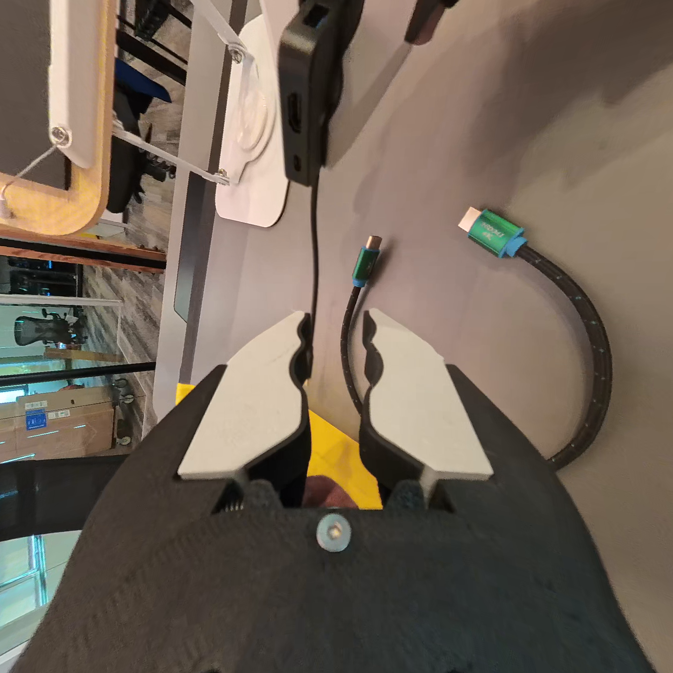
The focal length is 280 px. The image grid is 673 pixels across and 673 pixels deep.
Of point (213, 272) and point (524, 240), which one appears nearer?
point (524, 240)

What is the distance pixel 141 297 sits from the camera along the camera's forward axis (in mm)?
3039

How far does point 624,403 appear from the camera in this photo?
144 mm

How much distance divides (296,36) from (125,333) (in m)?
4.32

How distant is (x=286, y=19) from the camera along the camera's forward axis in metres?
0.12

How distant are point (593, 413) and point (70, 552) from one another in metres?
6.15

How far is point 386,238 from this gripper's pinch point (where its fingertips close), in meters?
0.12

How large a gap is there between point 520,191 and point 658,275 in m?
0.08

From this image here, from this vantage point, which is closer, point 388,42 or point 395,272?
point 388,42

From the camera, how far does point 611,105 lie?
5.62 inches

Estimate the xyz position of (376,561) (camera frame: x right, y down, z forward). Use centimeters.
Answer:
(0.6, 3.6, 4.5)

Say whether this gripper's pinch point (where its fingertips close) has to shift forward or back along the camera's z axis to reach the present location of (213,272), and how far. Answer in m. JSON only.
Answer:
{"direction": "forward", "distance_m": 0.293}

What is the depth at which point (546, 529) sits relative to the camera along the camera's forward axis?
53 mm

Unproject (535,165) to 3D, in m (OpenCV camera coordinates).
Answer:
(0.116, -0.099, 0.165)

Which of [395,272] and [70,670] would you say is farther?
[395,272]

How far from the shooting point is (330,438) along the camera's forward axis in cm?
25.6

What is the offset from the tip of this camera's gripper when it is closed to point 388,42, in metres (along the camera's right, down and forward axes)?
(0.020, -0.103, -0.033)

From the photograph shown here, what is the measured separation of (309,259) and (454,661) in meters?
0.29

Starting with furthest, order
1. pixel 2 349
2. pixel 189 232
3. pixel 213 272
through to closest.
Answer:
pixel 2 349, pixel 189 232, pixel 213 272

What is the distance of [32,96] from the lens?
207 mm

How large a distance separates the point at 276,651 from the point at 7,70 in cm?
36.5

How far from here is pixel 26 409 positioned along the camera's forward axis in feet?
9.01

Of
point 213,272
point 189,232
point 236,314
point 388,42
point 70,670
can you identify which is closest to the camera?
point 70,670

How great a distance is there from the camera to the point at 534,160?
0.17 m

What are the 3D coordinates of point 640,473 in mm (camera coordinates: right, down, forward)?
(151, 68, 140)

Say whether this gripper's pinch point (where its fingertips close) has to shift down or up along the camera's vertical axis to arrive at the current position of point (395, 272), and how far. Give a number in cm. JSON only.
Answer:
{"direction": "up", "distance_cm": 4.1}

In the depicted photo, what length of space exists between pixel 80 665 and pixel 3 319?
714.3 cm
